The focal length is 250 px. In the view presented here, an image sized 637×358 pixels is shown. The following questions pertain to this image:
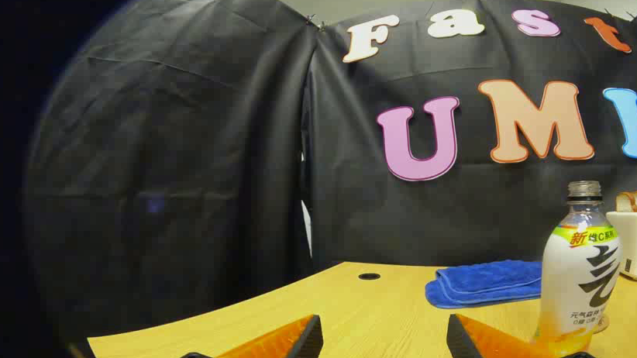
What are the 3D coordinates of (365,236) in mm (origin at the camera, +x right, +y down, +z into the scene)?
(173, 247, 897)

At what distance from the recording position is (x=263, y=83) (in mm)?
921

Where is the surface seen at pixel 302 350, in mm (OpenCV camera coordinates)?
(-15, 92, 94)

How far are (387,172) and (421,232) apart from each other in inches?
11.31

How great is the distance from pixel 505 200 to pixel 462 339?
754mm

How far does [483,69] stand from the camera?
693mm

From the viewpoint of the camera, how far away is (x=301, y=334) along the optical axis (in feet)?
0.356

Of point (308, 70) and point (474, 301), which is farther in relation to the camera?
point (308, 70)

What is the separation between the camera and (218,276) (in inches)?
27.25

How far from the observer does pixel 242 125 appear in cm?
84.6

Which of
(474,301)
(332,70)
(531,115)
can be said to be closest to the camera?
(474,301)

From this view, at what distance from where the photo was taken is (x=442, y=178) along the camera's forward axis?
77.4 cm

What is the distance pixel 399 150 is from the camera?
0.893m

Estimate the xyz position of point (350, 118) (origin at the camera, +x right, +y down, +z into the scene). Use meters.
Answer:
(0.124, -0.291, 1.022)

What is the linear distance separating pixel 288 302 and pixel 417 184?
629mm

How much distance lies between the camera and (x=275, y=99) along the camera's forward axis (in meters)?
0.978

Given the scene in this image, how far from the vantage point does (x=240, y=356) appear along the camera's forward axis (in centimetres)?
8.3

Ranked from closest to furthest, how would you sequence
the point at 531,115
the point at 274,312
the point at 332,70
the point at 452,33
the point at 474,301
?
the point at 474,301
the point at 274,312
the point at 531,115
the point at 452,33
the point at 332,70

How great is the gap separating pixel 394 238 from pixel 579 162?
747mm

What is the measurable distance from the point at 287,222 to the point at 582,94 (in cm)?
122.8

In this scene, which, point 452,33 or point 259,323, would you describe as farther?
point 452,33

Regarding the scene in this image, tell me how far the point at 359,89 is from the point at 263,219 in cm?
73.1

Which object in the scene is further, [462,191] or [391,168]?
[391,168]
